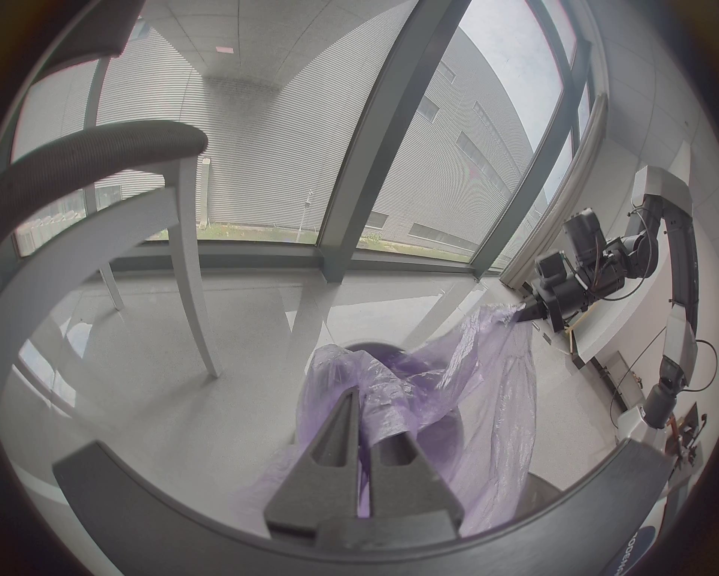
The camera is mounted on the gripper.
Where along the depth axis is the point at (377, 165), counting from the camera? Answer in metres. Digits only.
0.501
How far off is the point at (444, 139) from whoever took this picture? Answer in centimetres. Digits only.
68.4
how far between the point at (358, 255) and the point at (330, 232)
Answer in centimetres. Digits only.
21.3
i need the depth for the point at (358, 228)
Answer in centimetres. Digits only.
62.8
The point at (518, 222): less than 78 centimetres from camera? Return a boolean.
False
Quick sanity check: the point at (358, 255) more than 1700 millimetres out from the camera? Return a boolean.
False
